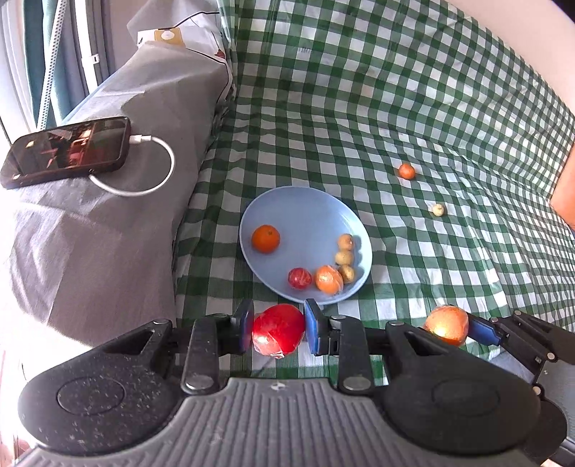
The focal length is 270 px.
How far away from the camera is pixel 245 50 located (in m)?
0.499

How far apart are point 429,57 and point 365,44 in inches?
7.23

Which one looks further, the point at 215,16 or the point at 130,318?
the point at 215,16

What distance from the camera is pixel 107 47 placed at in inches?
22.91

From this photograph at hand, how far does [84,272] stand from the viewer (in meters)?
0.169

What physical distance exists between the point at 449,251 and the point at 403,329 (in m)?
0.465

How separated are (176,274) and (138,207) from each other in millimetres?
118

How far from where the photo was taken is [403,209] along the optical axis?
1.584 feet

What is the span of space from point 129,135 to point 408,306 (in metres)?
0.427

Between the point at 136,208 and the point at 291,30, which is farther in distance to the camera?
the point at 291,30

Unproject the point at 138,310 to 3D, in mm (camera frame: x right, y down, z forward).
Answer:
(-126, 63, 209)

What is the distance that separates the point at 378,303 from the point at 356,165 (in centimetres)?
29.2

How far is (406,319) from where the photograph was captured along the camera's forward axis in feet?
1.163

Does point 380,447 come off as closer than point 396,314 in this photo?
Yes

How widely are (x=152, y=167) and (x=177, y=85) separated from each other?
0.495ft

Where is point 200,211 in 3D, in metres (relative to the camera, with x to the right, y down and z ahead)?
(-0.117, -0.042, 0.381)

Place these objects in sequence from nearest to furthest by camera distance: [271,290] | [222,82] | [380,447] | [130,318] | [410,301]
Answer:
[380,447], [130,318], [271,290], [410,301], [222,82]

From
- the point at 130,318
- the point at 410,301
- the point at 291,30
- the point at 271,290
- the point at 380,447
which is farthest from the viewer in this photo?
the point at 291,30

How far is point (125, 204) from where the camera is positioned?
0.215 meters

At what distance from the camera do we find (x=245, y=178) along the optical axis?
1.440 ft

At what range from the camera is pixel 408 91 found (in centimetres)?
56.7

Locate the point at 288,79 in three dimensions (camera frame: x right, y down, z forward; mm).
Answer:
(19, -381, 556)

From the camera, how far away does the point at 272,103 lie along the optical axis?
22.92 inches
